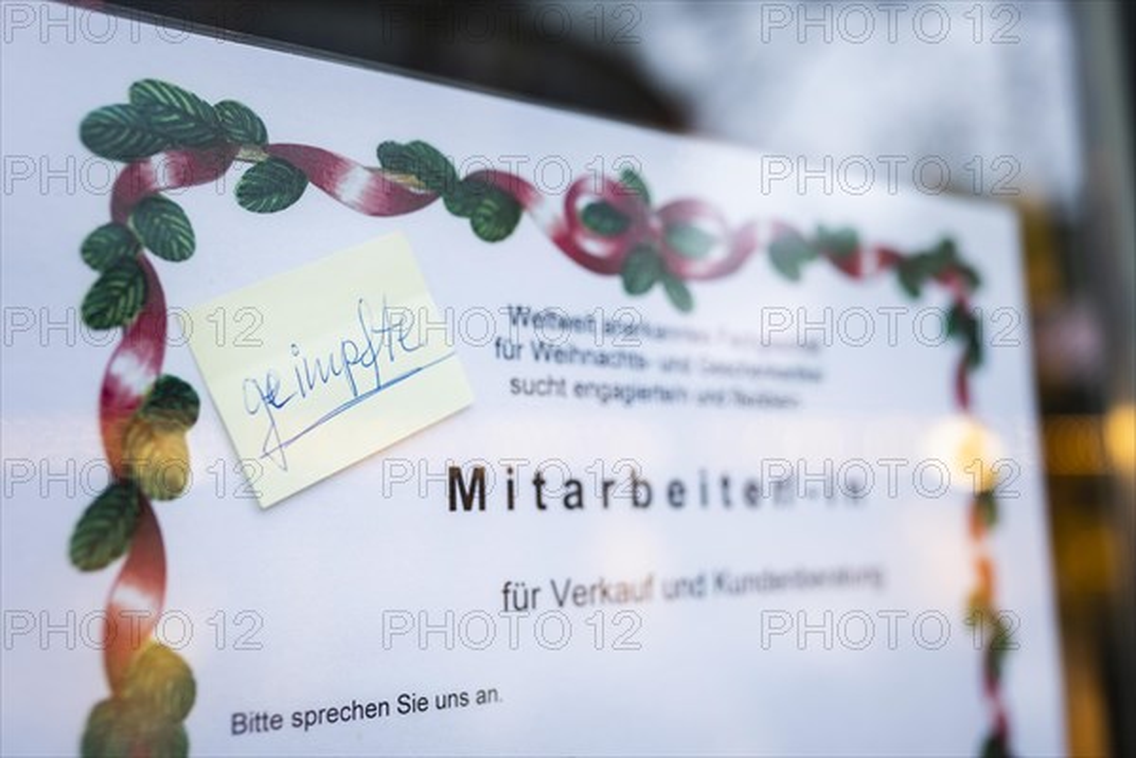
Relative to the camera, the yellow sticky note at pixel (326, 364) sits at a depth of 61.3 cm.
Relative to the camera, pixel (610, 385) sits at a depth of 67.2 cm.
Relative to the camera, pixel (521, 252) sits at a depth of 66.0 cm.
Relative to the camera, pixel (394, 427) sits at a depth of 62.1 cm.
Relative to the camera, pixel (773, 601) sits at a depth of 70.0 cm.
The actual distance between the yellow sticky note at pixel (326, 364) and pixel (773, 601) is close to 21.5 cm.
